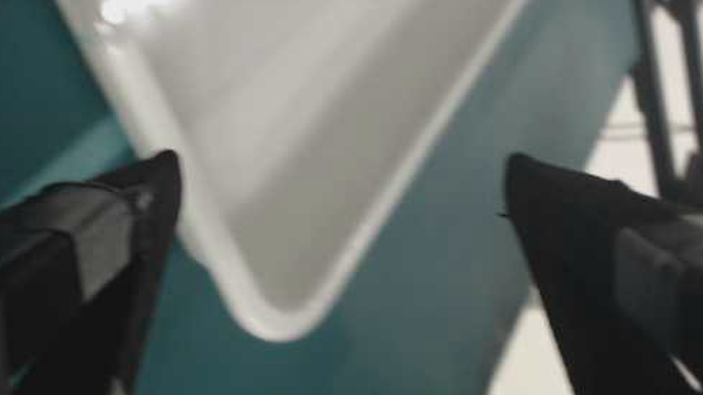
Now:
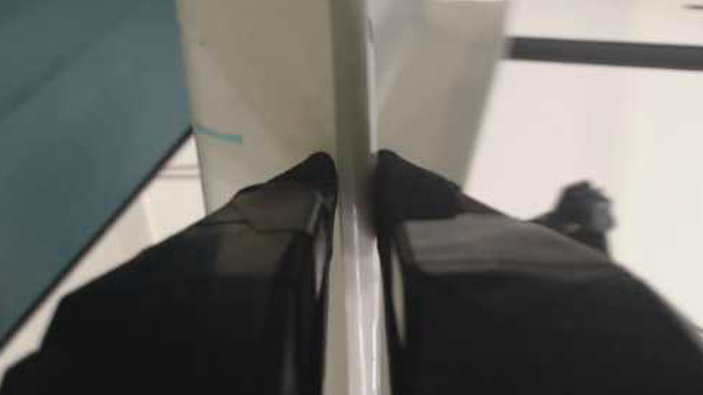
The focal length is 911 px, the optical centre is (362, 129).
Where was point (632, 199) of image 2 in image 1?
out of view
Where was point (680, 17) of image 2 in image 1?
out of view
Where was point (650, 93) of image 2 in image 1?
out of view
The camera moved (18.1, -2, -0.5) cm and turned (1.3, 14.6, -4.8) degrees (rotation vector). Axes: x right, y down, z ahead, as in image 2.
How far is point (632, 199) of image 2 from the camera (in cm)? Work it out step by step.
Match in image 1: out of view, so can't triangulate
Depth by eye ≈ 152.8 cm
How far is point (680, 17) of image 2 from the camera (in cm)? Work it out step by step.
Match in image 1: out of view, so can't triangulate
Depth by eye ≈ 133.9 cm
